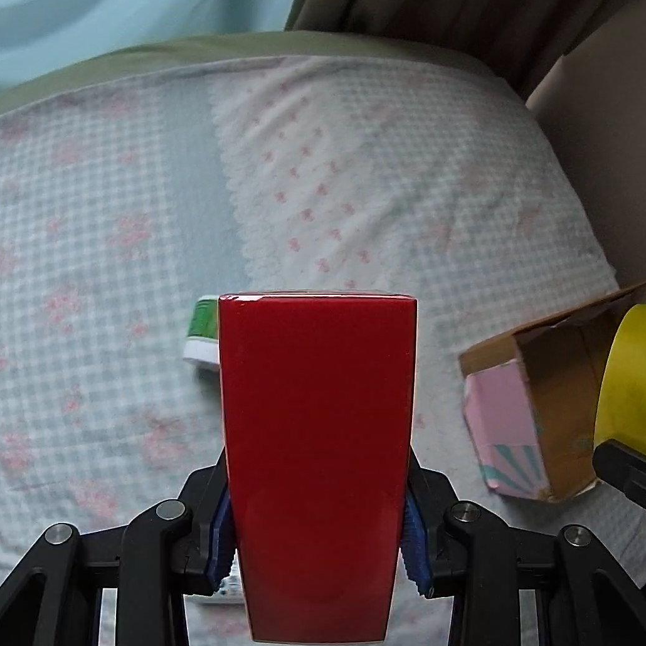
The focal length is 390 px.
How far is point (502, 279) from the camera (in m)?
0.444
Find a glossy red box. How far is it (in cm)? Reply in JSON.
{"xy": [317, 372], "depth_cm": 7.7}
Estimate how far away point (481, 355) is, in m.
0.365
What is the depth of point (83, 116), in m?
0.375
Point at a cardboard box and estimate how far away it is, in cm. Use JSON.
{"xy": [554, 394], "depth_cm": 42.0}
